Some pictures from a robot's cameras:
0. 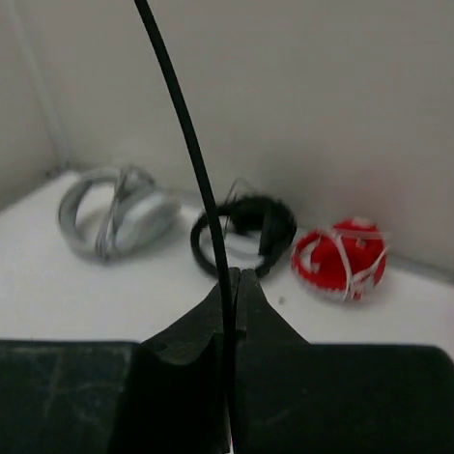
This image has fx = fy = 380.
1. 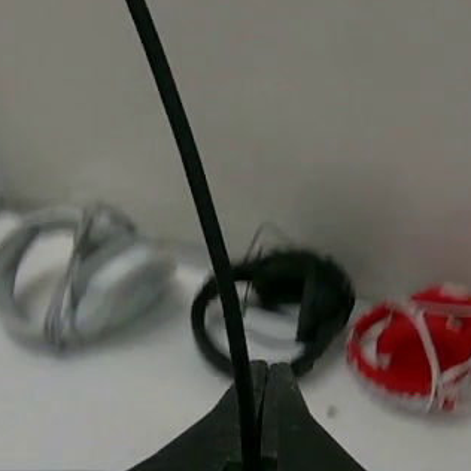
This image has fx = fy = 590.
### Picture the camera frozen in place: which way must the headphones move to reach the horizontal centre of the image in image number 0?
Right.

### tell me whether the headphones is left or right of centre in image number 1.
Left.

